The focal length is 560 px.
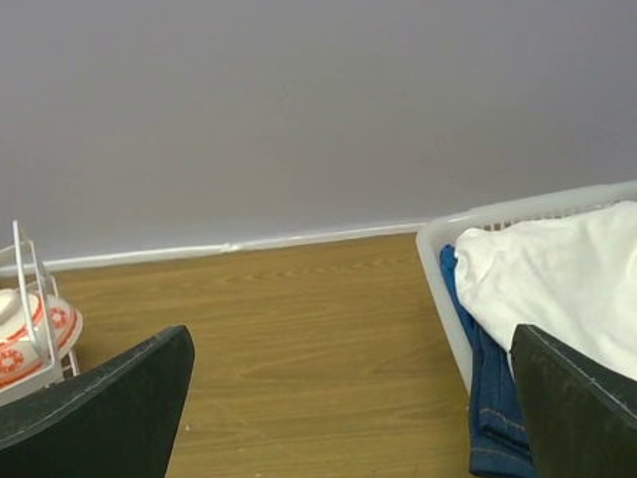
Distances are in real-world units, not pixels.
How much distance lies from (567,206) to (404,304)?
0.654 ft

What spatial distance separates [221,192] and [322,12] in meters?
0.269

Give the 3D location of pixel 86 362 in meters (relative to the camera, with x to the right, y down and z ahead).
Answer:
(-0.255, 0.138, 0.641)

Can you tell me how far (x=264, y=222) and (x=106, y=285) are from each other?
223 mm

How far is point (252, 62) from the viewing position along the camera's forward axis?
67.1cm

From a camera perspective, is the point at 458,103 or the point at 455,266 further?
the point at 458,103

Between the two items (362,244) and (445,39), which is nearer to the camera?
(445,39)

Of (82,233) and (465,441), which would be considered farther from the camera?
(82,233)

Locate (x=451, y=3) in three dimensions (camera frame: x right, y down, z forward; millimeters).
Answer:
(147, -258, 614)

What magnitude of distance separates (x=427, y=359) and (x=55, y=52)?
54.9 centimetres

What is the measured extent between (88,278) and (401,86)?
0.491 meters

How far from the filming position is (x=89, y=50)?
2.238ft

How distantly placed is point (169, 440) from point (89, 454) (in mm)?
38

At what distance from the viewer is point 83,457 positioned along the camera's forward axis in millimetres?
97

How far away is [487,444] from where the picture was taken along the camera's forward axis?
0.308 metres

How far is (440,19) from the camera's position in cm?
62.4

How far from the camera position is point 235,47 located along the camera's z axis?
2.178 ft

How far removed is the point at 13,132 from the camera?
0.748 m

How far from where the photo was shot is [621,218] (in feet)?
1.577

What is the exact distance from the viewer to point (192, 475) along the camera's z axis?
48.0 centimetres

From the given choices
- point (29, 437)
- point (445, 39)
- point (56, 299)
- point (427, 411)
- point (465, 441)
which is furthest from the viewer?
point (445, 39)

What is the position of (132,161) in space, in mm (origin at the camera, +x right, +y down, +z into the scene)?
(-238, -100, 756)

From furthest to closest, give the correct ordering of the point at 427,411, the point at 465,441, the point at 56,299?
the point at 56,299 → the point at 427,411 → the point at 465,441
